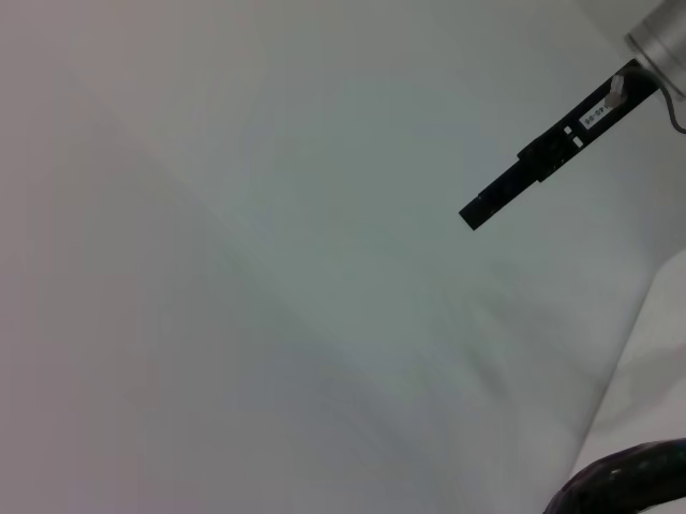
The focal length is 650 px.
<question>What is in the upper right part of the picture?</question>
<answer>It is a long, thin black piece with a small white label, next to a silver cylindrical part.</answer>
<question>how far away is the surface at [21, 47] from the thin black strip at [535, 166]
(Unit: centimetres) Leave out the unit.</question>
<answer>32.9</answer>
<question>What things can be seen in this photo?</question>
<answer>A labelled black strip, a silver cylindrical part, a dark cable, a shiny black curved object and a pale surface.</answer>
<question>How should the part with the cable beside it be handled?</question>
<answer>Move it gently and avoid pulling or snagging the cable.</answer>
